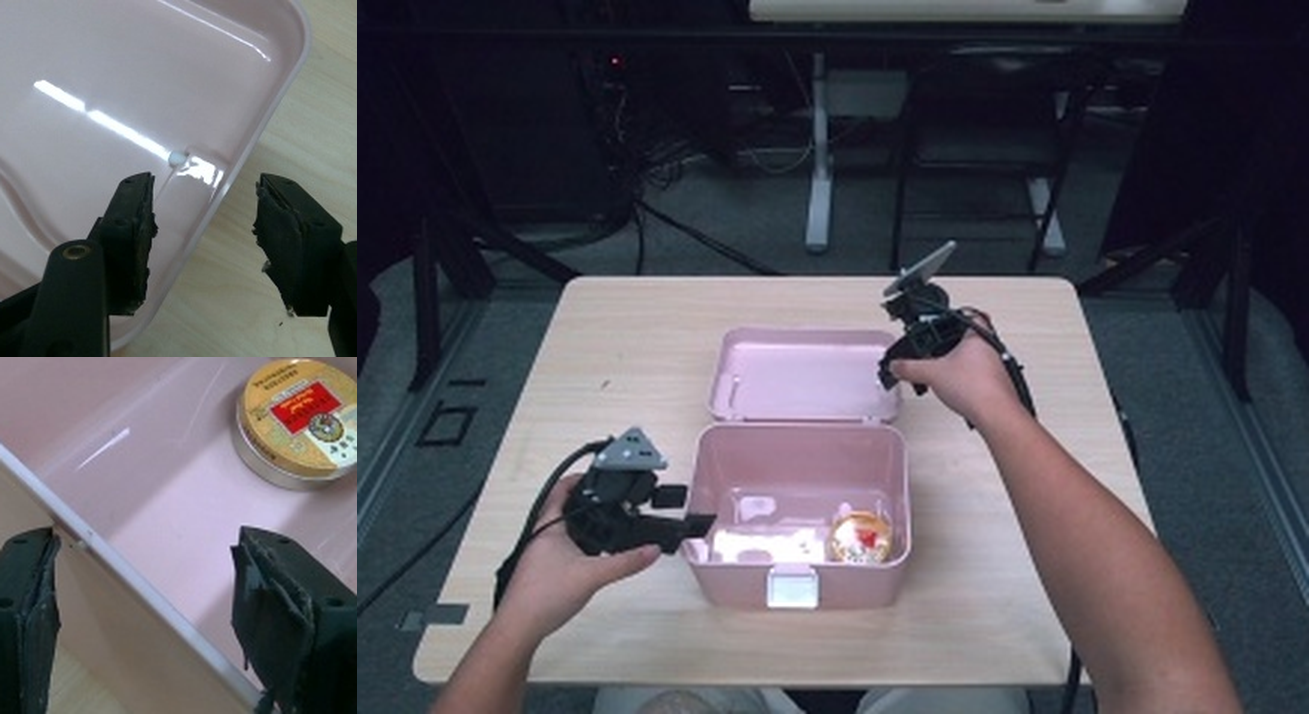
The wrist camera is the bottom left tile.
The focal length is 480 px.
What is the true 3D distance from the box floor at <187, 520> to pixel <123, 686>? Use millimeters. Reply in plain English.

Close to 94 millimeters.

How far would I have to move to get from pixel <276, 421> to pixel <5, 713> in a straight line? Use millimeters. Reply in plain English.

The distance is about 207 millimeters.

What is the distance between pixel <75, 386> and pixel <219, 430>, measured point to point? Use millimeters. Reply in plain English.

84 millimeters

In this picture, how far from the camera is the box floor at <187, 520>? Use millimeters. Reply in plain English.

The camera is 239 millimeters from the box floor at <187, 520>.

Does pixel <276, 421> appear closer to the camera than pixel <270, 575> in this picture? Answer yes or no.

no

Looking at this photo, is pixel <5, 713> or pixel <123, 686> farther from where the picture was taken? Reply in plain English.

Farther: pixel <123, 686>

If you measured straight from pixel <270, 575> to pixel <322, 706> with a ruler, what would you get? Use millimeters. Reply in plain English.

24 millimeters or so.

